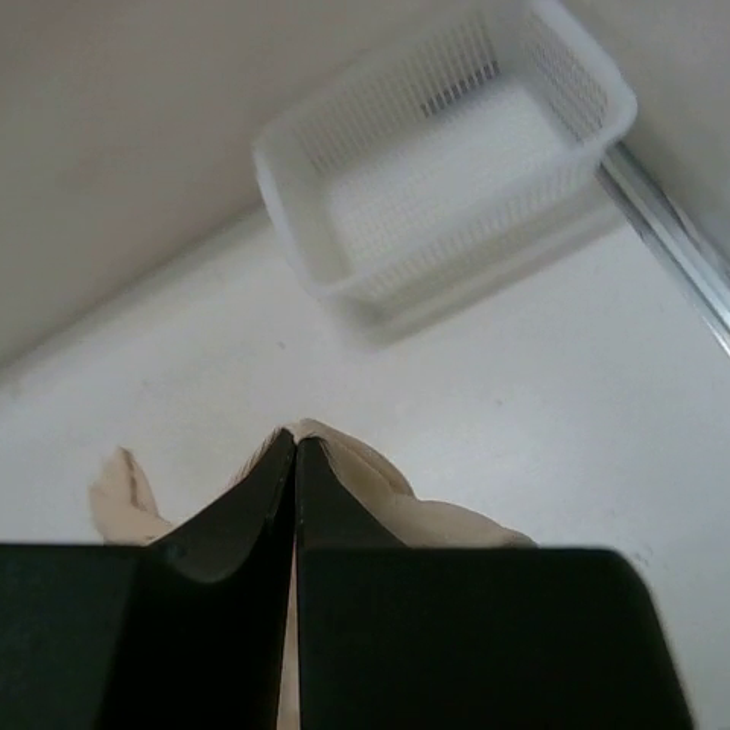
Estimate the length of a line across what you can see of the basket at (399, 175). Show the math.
Actual size ≈ 35.2 cm
Edges: (287, 257), (600, 48)
Size in the image = √((600 - 287)² + (257 - 48)²) = 376 px
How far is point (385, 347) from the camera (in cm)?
65.3
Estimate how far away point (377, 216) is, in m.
0.71
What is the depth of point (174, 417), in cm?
75.1
